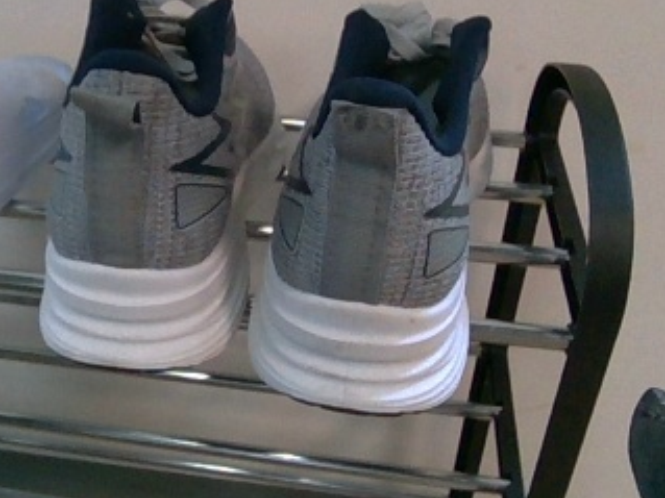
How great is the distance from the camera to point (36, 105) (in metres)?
0.38

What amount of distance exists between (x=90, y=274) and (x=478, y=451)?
0.45 metres

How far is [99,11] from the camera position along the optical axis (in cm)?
31.8

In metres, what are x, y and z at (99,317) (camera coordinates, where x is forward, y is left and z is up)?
(0.315, 0.091, -0.027)

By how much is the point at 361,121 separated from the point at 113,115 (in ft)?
0.29

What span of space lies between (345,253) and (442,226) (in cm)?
3.5

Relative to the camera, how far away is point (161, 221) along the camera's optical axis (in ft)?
1.00

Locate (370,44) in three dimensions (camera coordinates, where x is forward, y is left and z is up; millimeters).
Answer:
(310, -13, 76)

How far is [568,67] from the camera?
39.3cm

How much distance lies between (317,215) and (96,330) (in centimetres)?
9.9

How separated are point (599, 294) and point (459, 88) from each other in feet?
0.29

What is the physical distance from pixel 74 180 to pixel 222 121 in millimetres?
61

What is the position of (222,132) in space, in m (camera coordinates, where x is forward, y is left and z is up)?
(0.315, 0.043, 0.045)

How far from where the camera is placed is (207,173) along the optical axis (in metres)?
0.31

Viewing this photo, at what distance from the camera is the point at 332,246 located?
0.29 m

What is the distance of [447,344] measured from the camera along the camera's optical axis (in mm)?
316

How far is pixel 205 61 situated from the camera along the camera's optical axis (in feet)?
1.02

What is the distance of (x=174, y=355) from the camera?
32.6 cm
